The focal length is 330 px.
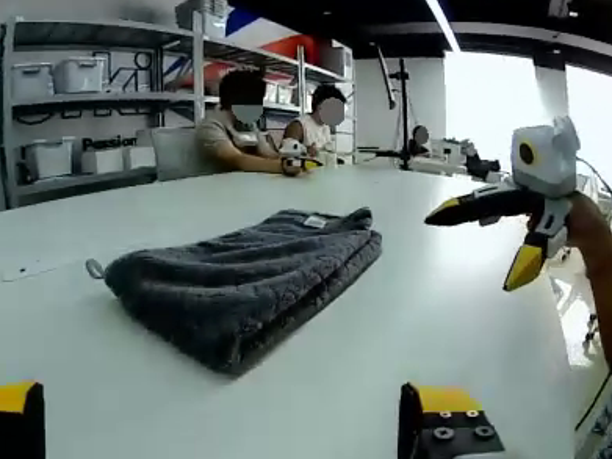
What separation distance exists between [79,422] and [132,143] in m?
3.06

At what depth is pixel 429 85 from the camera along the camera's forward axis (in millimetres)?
5560

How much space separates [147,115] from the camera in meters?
2.76

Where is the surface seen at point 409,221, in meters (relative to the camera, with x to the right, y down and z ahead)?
(0.217, -0.017, 0.668)

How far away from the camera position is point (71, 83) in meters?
1.52

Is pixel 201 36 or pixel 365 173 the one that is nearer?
pixel 365 173

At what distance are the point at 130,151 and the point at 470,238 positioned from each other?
227.8 centimetres

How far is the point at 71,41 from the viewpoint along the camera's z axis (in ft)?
6.00

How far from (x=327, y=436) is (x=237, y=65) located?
4.08m

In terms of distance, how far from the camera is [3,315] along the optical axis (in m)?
0.22

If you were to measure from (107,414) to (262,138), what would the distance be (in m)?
1.75

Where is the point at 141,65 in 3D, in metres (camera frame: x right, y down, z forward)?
(-1.489, -1.609, 2.602)

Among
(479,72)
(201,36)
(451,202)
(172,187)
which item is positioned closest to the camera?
(451,202)

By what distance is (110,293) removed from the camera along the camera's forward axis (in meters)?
0.30

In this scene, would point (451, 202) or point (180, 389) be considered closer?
point (180, 389)

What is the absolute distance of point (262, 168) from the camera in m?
1.48

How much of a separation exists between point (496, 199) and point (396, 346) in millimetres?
218

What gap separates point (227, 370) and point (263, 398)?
0.04m

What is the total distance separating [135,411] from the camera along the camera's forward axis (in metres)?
0.16

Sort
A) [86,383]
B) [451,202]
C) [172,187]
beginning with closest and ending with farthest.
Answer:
[86,383] → [451,202] → [172,187]

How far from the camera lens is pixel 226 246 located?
1.213 feet

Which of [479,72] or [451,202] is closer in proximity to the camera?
[451,202]

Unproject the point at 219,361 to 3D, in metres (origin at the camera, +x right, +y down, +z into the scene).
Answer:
(-0.057, 0.092, 0.213)
